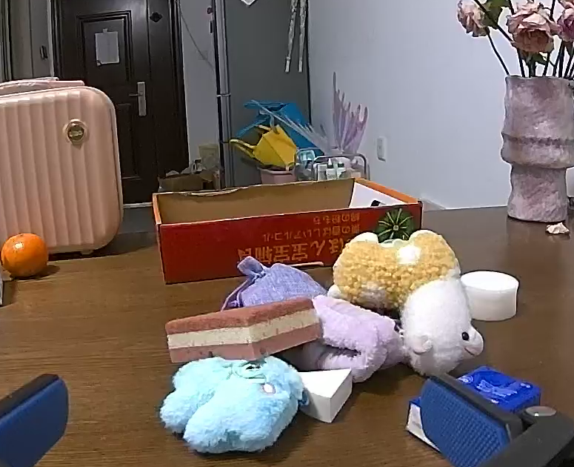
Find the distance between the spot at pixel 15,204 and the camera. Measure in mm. approximately 694 millimetres
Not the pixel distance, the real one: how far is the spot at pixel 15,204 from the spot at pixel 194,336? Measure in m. approximately 0.442 metres
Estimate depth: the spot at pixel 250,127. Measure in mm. approximately 3119 millimetres
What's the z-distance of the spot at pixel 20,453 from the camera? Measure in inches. approximately 4.1 inches
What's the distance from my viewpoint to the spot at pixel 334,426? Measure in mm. approximately 343 millimetres
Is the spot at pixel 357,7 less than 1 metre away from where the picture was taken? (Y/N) N
